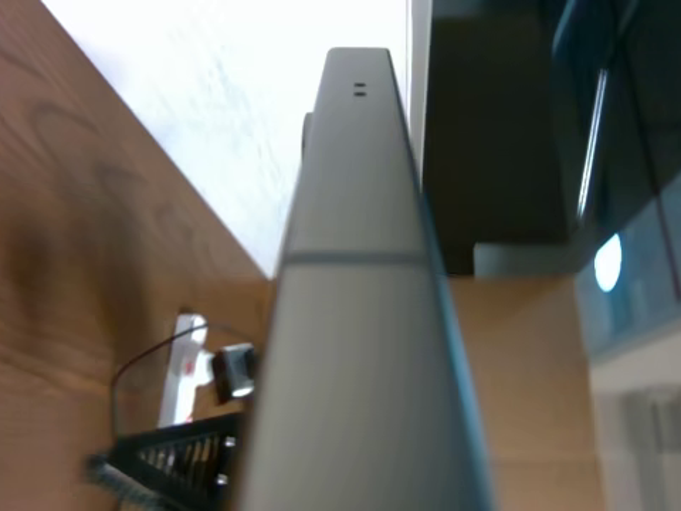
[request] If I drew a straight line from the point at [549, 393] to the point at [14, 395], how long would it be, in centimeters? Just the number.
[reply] 95
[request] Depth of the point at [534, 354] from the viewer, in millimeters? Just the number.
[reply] 1017
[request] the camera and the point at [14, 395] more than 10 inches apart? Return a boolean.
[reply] true
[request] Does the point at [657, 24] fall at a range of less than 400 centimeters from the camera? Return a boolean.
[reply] true
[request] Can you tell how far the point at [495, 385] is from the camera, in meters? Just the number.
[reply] 1.00
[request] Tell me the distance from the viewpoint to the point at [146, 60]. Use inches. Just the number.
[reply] 21
